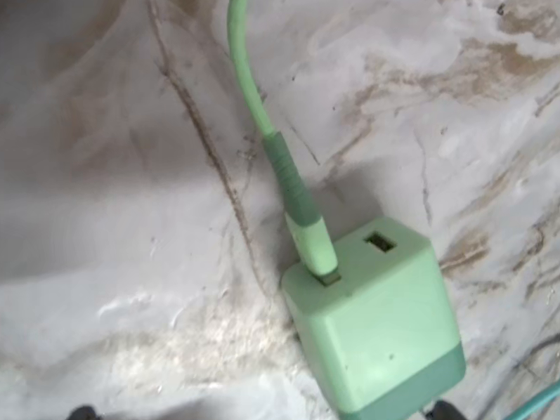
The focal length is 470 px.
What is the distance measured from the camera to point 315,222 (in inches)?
4.84

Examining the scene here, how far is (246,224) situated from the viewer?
136 millimetres

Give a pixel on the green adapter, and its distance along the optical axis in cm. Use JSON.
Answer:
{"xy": [372, 327], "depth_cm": 13.1}

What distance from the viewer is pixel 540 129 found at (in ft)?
0.54

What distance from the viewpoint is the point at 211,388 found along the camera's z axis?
148mm

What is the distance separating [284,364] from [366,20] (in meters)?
0.10

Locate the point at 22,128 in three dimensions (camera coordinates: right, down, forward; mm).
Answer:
(-60, -18, 108)

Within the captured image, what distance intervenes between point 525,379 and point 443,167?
0.10 metres

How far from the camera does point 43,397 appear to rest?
5.11 inches

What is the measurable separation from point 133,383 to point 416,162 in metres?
0.10

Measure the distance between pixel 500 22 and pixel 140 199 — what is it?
120 millimetres

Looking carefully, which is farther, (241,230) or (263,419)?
(263,419)

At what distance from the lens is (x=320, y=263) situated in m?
0.13

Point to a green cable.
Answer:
(242, 14)

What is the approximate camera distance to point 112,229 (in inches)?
4.83

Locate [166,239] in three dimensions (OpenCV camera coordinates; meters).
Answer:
(-0.031, 0.007, 0.129)

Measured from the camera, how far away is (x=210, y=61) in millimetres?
118

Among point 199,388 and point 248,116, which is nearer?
point 248,116

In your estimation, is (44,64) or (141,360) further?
(141,360)
